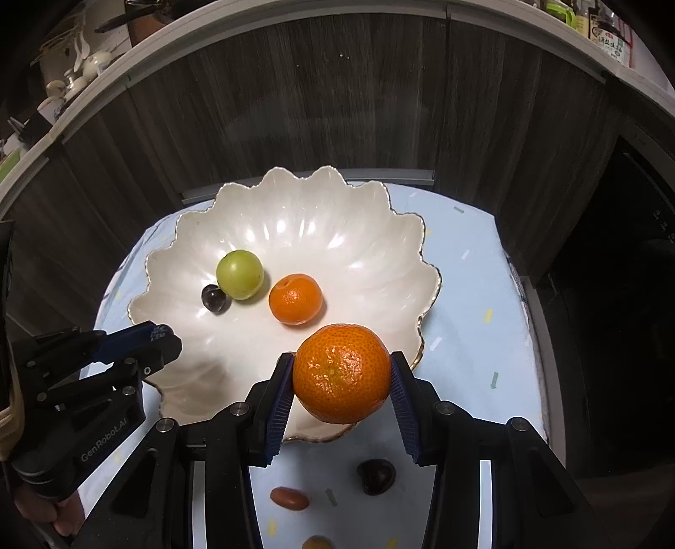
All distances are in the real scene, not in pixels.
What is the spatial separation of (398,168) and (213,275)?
0.390 m

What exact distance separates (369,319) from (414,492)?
15.7 cm

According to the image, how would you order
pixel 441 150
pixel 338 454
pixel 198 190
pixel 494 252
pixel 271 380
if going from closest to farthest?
pixel 271 380, pixel 338 454, pixel 494 252, pixel 441 150, pixel 198 190

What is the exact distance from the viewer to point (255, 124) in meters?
0.390

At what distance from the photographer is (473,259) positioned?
261 mm

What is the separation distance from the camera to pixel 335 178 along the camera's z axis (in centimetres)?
26.9

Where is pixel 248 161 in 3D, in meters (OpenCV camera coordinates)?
(-0.190, -0.264, 0.460)

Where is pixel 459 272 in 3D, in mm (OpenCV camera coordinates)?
(125, -19, 257)

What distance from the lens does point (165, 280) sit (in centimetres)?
23.8

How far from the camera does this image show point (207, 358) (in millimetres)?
225

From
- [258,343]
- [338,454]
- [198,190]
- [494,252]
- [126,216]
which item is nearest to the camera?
[338,454]

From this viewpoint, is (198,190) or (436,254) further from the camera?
(198,190)

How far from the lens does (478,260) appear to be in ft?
0.850

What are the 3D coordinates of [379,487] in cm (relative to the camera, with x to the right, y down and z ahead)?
(2.7, 14.1, 14.7)

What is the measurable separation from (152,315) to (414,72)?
0.490m

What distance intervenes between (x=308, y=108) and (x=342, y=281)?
32.6 centimetres

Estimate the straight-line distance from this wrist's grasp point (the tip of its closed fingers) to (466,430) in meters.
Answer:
0.078

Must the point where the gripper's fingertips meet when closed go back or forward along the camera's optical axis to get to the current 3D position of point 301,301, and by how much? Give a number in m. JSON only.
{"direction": "forward", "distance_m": 0.085}

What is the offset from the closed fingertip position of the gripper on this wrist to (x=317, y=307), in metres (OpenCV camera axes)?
(-0.022, -0.023, 0.094)

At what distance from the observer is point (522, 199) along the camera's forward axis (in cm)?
47.0

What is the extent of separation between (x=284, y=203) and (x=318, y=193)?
0.139 ft

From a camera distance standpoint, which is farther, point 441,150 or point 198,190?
point 198,190

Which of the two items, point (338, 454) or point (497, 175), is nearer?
point (338, 454)

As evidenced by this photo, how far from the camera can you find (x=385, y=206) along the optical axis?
9.63 inches

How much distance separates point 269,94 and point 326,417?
47.2cm

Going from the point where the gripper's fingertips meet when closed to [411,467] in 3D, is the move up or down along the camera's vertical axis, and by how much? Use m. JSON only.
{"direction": "down", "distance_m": 0.102}

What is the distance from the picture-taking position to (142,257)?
0.324m
